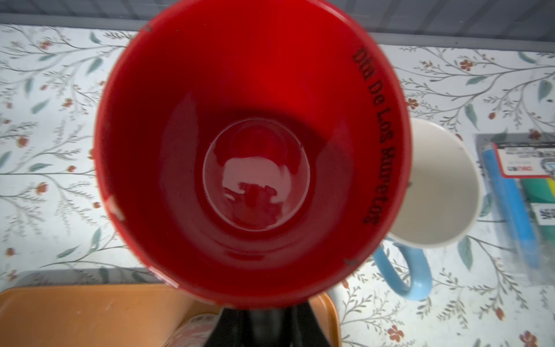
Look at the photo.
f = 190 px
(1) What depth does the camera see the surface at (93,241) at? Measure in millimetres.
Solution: Around 232 millimetres.
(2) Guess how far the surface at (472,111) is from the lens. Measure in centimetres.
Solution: Around 24.4 centimetres.
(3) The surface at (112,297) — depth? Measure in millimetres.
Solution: Around 215 millimetres.
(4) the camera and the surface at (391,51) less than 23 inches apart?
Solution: Yep.
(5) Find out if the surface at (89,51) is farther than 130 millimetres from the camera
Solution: Yep.
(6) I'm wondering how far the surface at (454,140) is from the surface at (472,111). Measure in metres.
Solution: Around 0.176 metres.
